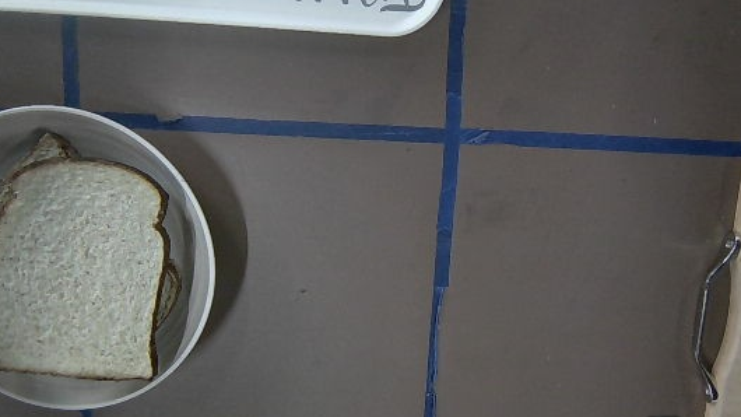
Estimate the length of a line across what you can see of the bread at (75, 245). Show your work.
Real size: about 13.2 cm
Opposite edges: (60, 374), (85, 160)
Size in pixels = sqrt((85 - 60)^2 + (374 - 160)^2) = 215 px
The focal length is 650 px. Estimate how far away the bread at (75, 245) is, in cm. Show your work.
Depth = focal length * real size / size in pixels = 650 * 13.2 / 215 = 39.9 cm
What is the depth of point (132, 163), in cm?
41.5
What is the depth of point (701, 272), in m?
0.43
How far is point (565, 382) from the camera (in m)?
0.45
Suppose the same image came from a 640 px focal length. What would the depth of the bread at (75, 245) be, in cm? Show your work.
Depth = focal length * real size / size in pixels = 640 * 13.2 / 215 = 39.3 cm
